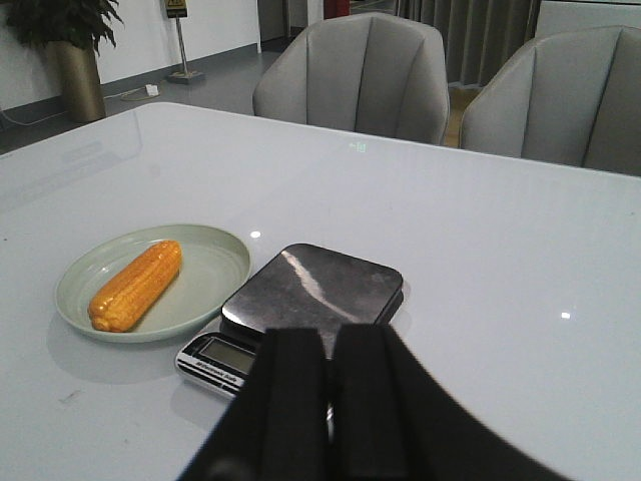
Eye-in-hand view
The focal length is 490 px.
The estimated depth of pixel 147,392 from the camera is 0.420 m.
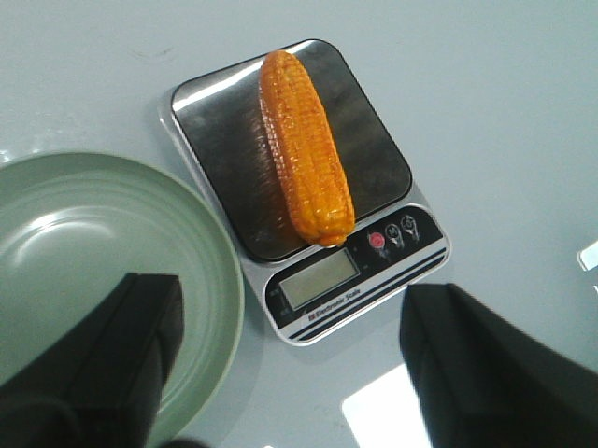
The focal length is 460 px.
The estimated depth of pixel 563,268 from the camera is 0.380 m.
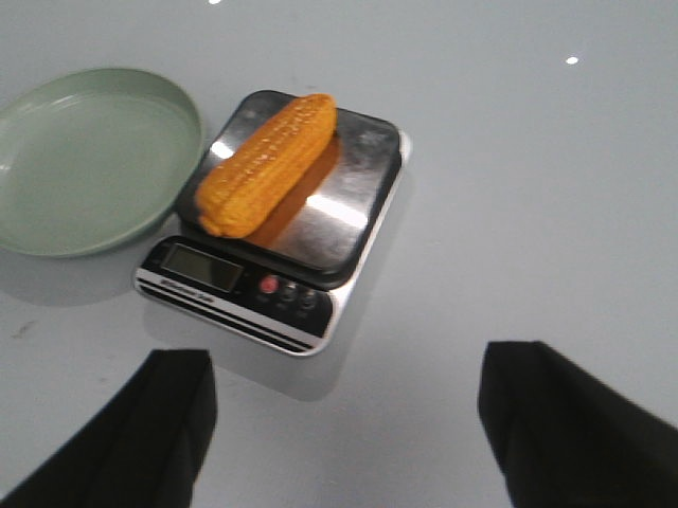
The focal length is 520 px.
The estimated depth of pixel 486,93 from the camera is 0.463 m.
